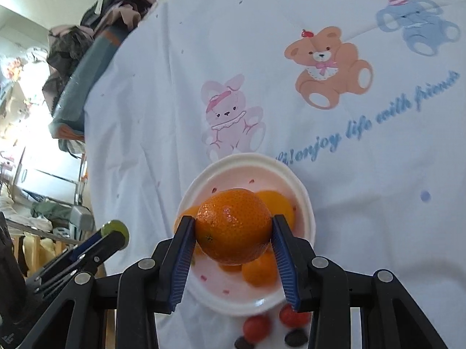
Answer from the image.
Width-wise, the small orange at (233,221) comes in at 3.9 centimetres.
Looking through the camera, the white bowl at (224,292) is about 24.7 centimetres away.
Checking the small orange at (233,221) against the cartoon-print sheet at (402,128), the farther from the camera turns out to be the cartoon-print sheet.
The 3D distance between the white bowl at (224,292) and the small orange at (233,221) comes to 19.3 centimetres.
